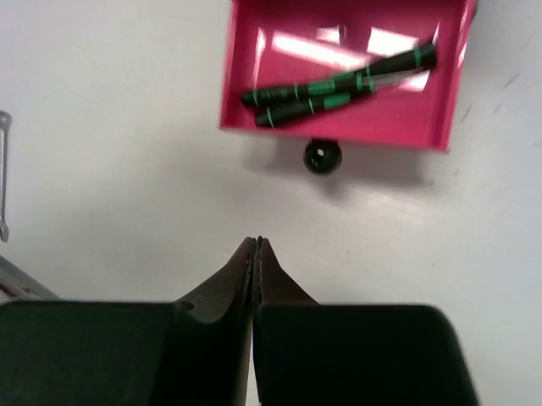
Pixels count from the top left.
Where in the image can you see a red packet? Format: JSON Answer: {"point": null}
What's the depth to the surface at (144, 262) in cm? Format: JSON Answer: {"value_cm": 38.6}
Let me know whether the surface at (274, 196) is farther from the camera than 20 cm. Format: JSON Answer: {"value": true}
